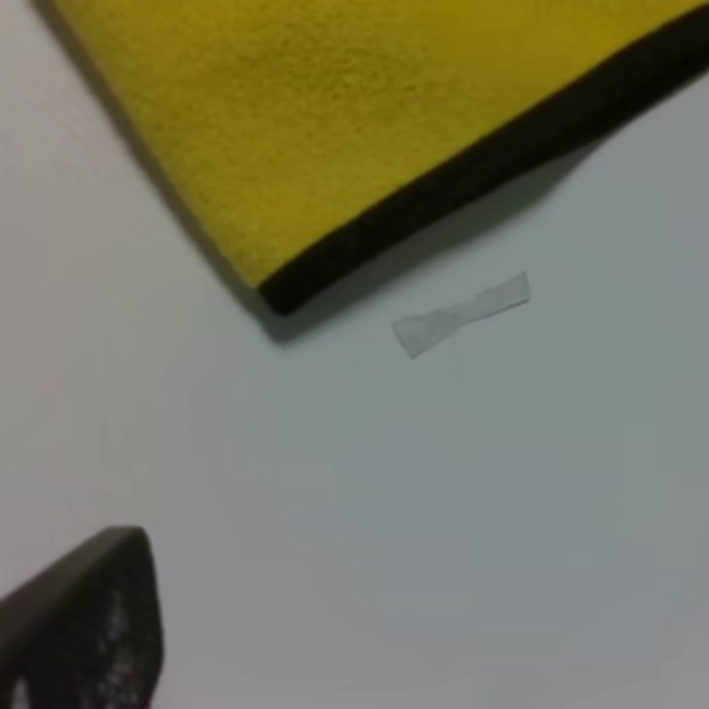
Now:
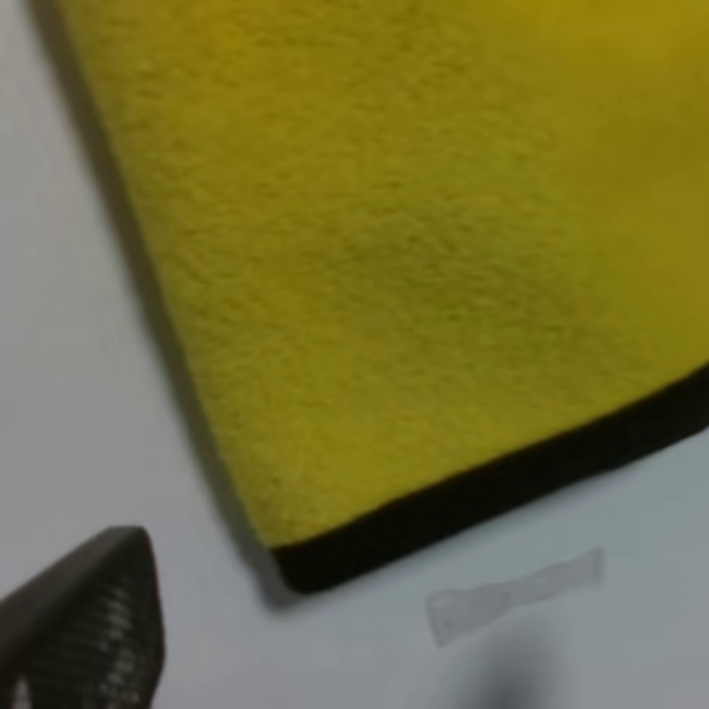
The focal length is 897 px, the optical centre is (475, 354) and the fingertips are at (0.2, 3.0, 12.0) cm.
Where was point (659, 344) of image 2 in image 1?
[497, 85]
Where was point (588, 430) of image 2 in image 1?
[459, 159]
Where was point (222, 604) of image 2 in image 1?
[239, 345]
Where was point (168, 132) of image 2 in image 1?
[103, 8]
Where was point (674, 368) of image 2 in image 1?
[517, 102]
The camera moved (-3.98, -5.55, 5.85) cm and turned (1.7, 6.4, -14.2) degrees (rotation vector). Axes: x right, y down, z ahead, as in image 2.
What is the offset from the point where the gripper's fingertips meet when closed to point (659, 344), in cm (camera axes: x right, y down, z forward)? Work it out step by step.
Same point in image 1: (497, 85)
Lens distortion: small
With the camera's turn undone = (497, 85) rotated by (-1.7, -6.4, 14.2) degrees = (459, 115)
Shift in y = 115 - 344 = -229 px
Pixels from centre = 115 - 354 = -239 px
Depth = (focal length · move down - pixels from centre · move ahead) / shift = (897 · (-5.55) - (-239) · 5.85) / (-229) = (-4978.35 - (-1398.15)) / (-229) = -3580.2 / (-229) = 15.6 cm
Right of the camera = (x - centre x) · depth / focal length = (659 - 475) · 15.6 / 897 = 3.2 cm
Down from the camera = (y - centre y) · depth / focal length = (344 - 354) · 15.6 / 897 = -0.2 cm
Offset = (right, down, depth) - fingertips = (3.2, -0.2, 15.6) - (0.2, 3.0, 12.0) = (3.0, -3.2, 3.6) cm
Is that point where the fingertips would close? no
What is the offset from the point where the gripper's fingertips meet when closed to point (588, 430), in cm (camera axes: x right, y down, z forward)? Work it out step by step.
Same point in image 1: (459, 159)
Lens distortion: small
With the camera's turn undone = (459, 159) rotated by (-1.7, -6.4, 14.2) degrees = (405, 175)
Shift in y = 175 - 430 = -255 px
Pixels from centre = 175 - 354 = -179 px
Depth = (focal length · move down - pixels from centre · move ahead) / shift = (897 · (-5.55) - (-179) · 5.85) / (-255) = (-4978.35 - (-1047.15)) / (-255) = -3931.2 / (-255) = 15.4 cm
Right of the camera = (x - centre x) · depth / focal length = (588 - 475) · 15.4 / 897 = 1.9 cm
Down from the camera = (y - centre y) · depth / focal length = (430 - 354) · 15.4 / 897 = 1.3 cm
Offset = (right, down, depth) - fingertips = (1.9, 1.3, 15.4) - (0.2, 3.0, 12.0) = (1.7, -1.7, 3.4) cm
Is that point where the fingertips would close? no
